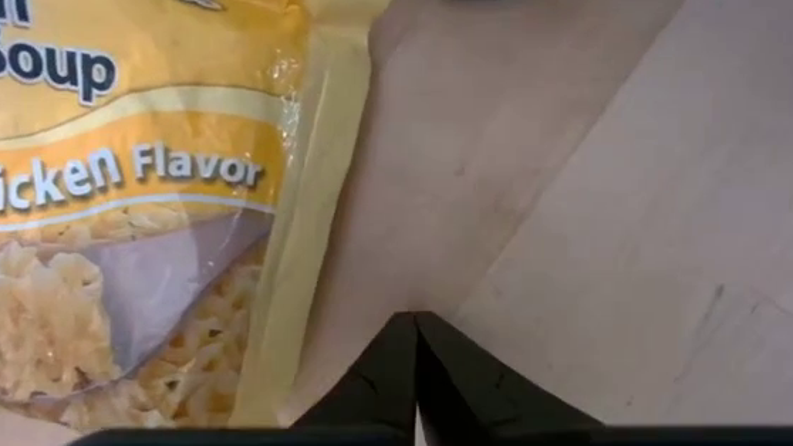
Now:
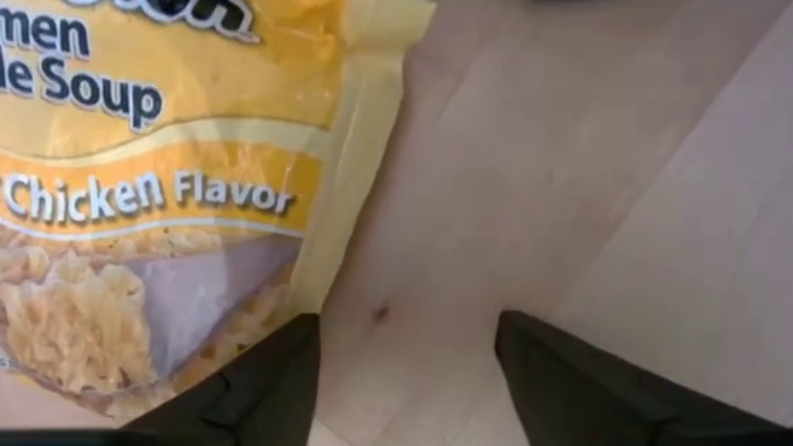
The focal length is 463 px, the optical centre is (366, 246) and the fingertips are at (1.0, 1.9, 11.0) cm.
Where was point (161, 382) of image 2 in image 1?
[125, 379]
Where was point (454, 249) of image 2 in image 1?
[377, 247]
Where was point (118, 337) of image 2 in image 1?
[73, 333]
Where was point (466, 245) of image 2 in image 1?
[388, 244]
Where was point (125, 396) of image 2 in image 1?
[83, 399]
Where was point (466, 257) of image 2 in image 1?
[387, 255]
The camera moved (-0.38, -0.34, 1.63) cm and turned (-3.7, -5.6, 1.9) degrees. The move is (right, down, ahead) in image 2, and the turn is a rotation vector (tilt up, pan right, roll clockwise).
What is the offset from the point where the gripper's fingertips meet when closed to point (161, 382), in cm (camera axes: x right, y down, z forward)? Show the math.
Match in image 1: (125, 379)
Lens distortion: small
With the camera's turn undone = (125, 379) rotated by (3.7, 5.6, -1.9) degrees = (187, 349)
Disparity in y = 349 - 382 = -33 px
Pixels from centre = 349 - 246 = 103 px
Depth = (focal length × move down - pixels from centre × move ahead) / disparity = (463 × (-0.34) - 103 × 1.63) / (-33) = (-157.42 - 167.89) / (-33) = -325.31 / (-33) = 9.9 cm
Right of the camera = (x - centre x) × depth / focal length = (161 - 366) × 9.9 / 463 = -4.4 cm
Down from the camera = (y - centre y) × depth / focal length = (382 - 246) × 9.9 / 463 = 2.9 cm
Offset = (right, down, depth) - fingertips = (-4.4, 2.9, 9.9) - (1.0, 1.9, 11.0) = (-5.4, 1.0, -1.1) cm
Is that point where the fingertips would close? no
